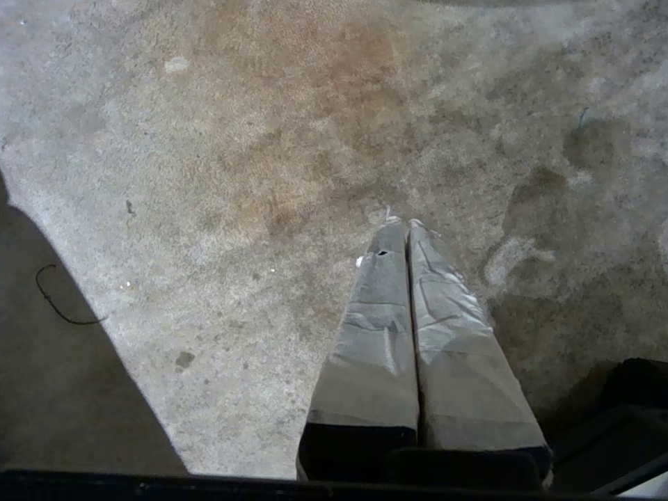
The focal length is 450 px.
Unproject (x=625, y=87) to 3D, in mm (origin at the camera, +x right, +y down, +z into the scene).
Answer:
(325, -182, 482)

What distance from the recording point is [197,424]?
1.851ft

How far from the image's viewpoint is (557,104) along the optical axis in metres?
0.489

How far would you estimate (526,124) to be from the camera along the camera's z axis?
495 mm

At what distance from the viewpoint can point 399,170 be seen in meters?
0.511

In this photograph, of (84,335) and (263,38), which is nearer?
(263,38)

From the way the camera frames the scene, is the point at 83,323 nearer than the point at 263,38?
No

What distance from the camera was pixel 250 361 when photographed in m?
0.549

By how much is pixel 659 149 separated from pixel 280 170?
1.419 feet

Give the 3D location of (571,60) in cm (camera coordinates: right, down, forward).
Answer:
(26.4, -21.1, 48.3)

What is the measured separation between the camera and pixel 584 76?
48.4 cm

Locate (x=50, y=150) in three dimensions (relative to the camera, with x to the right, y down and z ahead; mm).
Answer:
(-327, -115, 540)

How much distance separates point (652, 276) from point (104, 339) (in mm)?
662

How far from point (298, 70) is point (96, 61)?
0.228 metres

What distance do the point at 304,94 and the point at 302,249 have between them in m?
0.175

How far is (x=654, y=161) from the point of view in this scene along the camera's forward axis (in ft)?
1.603

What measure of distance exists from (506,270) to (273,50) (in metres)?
0.365

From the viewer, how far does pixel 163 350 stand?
557 mm

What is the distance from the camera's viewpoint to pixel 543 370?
20.73 inches

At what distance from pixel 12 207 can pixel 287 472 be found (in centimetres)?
46.1
